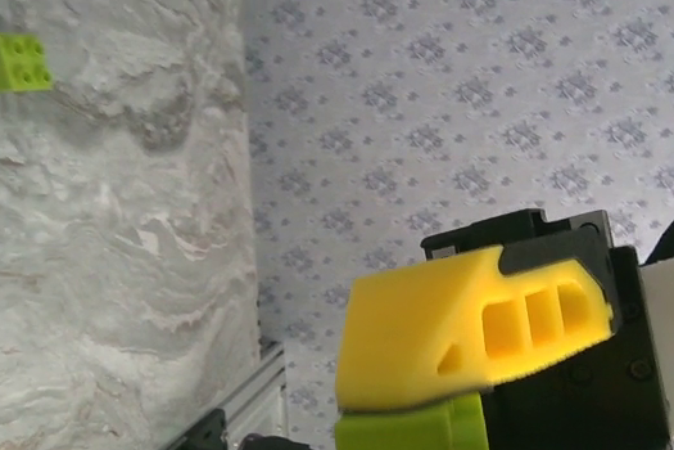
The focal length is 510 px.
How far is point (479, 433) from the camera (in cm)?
8.9
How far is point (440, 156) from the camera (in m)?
0.704
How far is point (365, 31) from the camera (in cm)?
68.5
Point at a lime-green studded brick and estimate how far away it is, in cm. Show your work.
Location: (12, 58)
Endpoints: (12, 34), (12, 90)
Span in the image = 90 - 34 = 56 px
Real span ~ 3.3 cm
Distance = focal length * real span / span in the image = 510 * 3.3 / 56 = 30.1 cm
